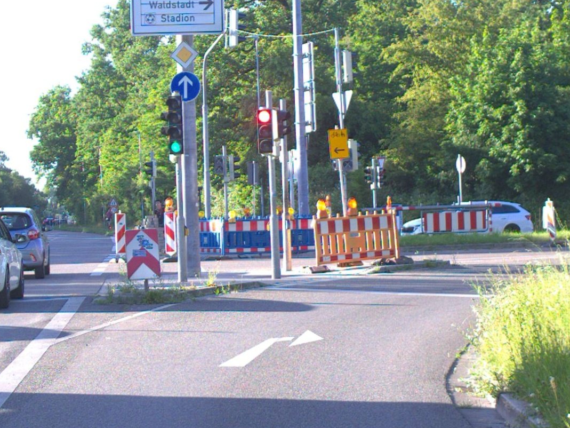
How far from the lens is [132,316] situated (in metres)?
24.8

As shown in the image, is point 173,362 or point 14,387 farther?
point 173,362

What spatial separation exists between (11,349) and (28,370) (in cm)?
220

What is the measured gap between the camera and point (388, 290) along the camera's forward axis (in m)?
30.3

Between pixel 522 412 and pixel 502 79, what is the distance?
222ft

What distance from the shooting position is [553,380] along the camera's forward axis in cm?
1240

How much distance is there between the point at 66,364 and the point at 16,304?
8809mm

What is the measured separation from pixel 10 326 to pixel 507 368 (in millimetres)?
9019

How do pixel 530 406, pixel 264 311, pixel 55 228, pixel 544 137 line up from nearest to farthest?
1. pixel 530 406
2. pixel 264 311
3. pixel 55 228
4. pixel 544 137

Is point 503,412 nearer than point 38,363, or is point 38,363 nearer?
point 503,412

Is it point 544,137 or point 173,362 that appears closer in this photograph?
point 173,362

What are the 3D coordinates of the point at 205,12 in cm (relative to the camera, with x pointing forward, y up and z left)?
(3533, 386, 155)

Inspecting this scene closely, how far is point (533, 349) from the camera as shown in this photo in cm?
1518

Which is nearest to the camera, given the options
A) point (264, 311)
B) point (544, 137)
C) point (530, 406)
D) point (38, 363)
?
point (530, 406)

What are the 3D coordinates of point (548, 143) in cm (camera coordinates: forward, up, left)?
(7974, 303, -1139)

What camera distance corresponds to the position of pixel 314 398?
583 inches

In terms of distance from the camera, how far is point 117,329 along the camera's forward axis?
22.8 m

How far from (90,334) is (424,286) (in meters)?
10.7

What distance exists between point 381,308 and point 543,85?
55400 millimetres

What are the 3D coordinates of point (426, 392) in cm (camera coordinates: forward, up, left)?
(1523, -147, -118)

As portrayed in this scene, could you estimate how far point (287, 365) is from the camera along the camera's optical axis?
1776cm

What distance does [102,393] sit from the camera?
15189mm

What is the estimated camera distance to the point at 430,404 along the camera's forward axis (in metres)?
14.3
